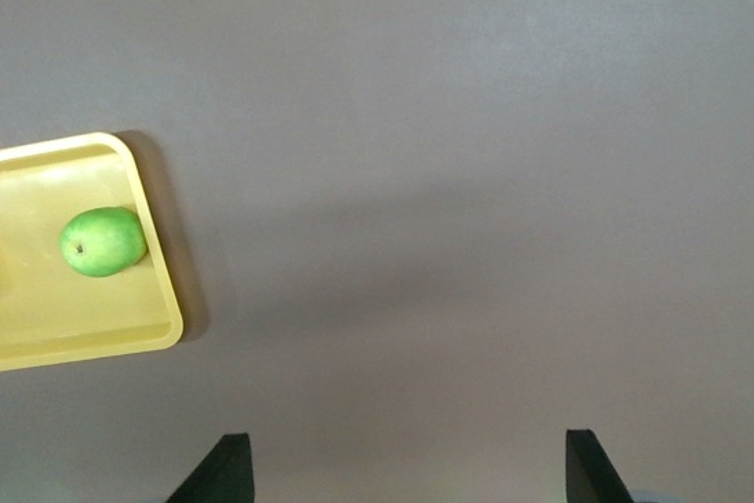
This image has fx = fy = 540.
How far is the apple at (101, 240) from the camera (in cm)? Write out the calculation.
Actual size ~ 7.6 cm
Edge pixels: (89, 209), (115, 273)
Size in pixels = sqrt((115 - 89)**2 + (273 - 209)**2) = 69 px
Depth = focal length * actual size / size in pixels = 540 * 7.6 / 69 = 59.5 cm
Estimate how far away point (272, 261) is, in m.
0.640
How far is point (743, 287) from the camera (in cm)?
60.3
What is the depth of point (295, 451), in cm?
70.3
